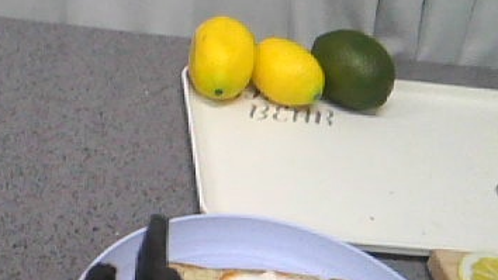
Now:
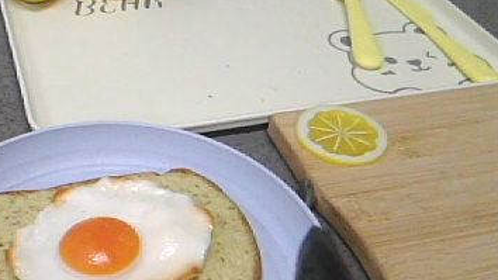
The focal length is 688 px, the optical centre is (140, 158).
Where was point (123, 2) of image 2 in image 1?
[295, 113]
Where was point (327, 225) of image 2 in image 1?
out of view
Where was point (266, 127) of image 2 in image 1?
[426, 260]
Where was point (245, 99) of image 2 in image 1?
[406, 228]
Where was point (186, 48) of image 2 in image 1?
[351, 168]
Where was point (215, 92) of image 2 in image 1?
[377, 215]
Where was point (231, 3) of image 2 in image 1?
[399, 135]
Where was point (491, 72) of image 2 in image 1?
out of view
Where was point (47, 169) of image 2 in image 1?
[213, 251]
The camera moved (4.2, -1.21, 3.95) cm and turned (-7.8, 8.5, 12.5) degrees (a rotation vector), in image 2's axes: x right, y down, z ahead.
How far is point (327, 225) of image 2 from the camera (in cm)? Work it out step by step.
Match in image 1: out of view, so can't triangulate
Depth ≈ 40.0 cm
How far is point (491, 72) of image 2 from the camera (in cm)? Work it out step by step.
Match in image 1: out of view, so can't triangulate
Depth ≈ 52.3 cm
